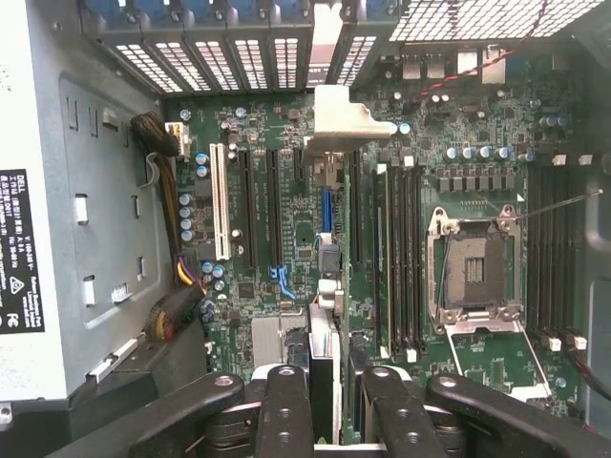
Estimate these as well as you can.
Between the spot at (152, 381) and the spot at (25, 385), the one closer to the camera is the spot at (25, 385).
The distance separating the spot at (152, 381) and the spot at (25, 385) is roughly 2.0 inches.
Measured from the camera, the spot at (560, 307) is 11.9 inches away.
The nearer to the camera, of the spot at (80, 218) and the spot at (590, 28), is the spot at (80, 218).
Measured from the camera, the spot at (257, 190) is 11.4 inches away.
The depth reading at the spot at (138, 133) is 8.8 inches.
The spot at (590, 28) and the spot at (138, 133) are 11.2 inches apart.
